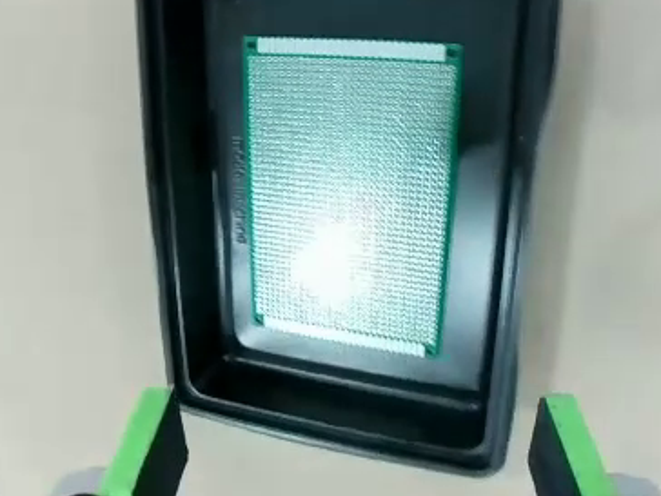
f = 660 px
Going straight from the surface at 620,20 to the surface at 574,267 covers 8.7 centimetres.
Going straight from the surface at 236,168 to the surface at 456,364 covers 11.5 centimetres.
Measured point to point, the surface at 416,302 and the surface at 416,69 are 8.8 centimetres apart.
